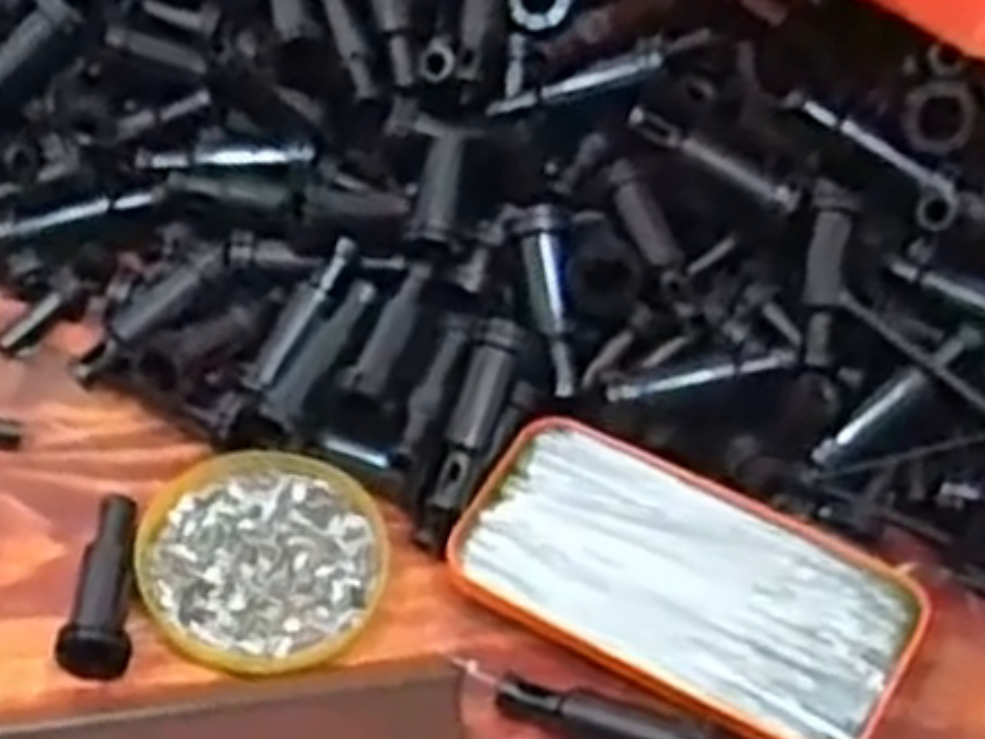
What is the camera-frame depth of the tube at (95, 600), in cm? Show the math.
Edge pixels: (136, 501), (82, 680)
Actual size across the line of sight ≈ 6.3 cm
Size in pixels = √((136 − 82)² + (680 − 501)²) = 187 px
Focal length ≈ 1670 px
Depth = focal length × actual size / size in pixels = 1670 × 6.3 / 187 = 56.3 cm
